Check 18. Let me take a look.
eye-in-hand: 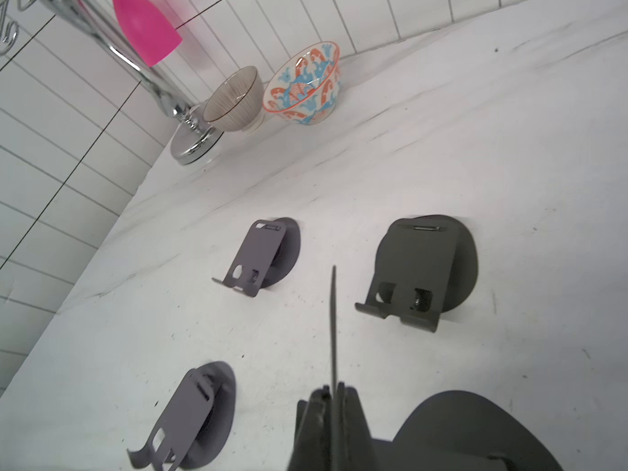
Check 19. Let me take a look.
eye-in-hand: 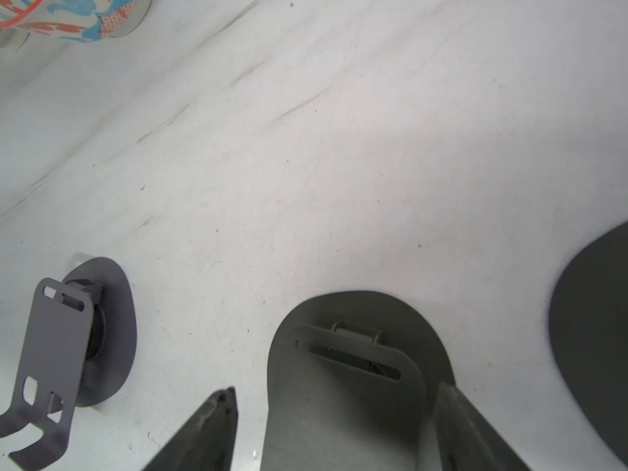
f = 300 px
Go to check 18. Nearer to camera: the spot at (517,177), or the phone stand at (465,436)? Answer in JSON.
{"answer": "phone stand at (465,436)"}
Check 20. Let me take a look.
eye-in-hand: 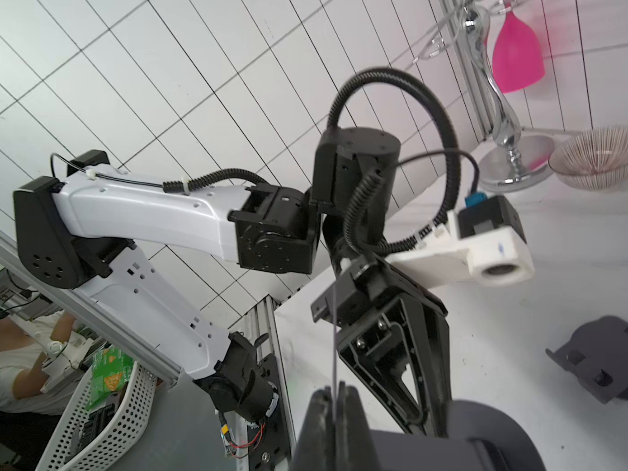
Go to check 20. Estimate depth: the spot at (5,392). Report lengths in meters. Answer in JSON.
{"answer_m": 1.137}
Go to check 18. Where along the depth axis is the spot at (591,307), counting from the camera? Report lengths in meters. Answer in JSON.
{"answer_m": 0.172}
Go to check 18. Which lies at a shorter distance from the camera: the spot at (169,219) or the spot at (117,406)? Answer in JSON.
{"answer": "spot at (117,406)"}
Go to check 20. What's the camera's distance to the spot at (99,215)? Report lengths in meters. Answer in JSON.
{"answer_m": 0.309}
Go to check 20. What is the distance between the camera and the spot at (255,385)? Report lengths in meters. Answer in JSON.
{"answer_m": 0.482}
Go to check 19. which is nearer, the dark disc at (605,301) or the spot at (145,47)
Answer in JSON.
{"answer": "dark disc at (605,301)"}
